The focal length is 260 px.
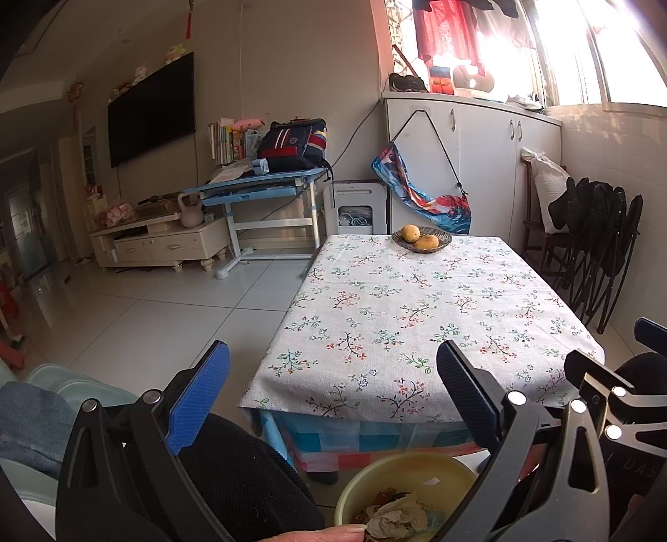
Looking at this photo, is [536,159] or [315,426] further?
[536,159]

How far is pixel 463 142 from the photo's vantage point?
117.7cm

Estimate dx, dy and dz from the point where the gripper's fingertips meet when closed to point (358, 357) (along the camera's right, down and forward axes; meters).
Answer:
(0.032, 0.069, 0.169)

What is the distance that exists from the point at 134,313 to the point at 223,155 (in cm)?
113.6

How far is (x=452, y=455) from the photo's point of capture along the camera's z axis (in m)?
0.314

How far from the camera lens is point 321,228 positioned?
5.259ft

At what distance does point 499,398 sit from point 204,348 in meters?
1.102

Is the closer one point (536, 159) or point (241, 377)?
point (241, 377)

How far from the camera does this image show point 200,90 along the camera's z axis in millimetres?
1366

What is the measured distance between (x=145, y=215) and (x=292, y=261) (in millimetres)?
1293

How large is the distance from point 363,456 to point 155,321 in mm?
1275

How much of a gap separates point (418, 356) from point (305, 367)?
13.7 cm

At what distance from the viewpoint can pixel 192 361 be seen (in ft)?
2.882

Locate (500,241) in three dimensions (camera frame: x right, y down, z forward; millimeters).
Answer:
(457, -81, 593)

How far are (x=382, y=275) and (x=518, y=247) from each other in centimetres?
145.1

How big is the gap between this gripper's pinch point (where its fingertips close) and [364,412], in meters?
0.177

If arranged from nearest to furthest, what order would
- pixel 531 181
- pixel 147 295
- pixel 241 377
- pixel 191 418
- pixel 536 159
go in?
pixel 191 418
pixel 241 377
pixel 536 159
pixel 531 181
pixel 147 295

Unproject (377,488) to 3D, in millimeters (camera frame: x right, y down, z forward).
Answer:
(86, 412, 353)

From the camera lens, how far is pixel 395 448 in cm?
30.3

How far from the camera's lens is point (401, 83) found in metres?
1.292

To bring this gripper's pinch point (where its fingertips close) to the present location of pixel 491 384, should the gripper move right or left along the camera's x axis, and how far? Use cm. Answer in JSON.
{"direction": "right", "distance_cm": 5.5}

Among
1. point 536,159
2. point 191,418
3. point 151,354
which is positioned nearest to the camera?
point 191,418

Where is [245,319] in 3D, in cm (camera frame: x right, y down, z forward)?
(-40.0, 22.1, 112.6)

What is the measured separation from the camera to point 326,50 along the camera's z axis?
3.944 feet

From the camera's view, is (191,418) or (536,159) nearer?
(191,418)

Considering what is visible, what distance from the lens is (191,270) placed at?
1660mm

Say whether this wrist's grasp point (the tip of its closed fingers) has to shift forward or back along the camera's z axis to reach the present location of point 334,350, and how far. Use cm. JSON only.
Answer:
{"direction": "forward", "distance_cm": 18.3}
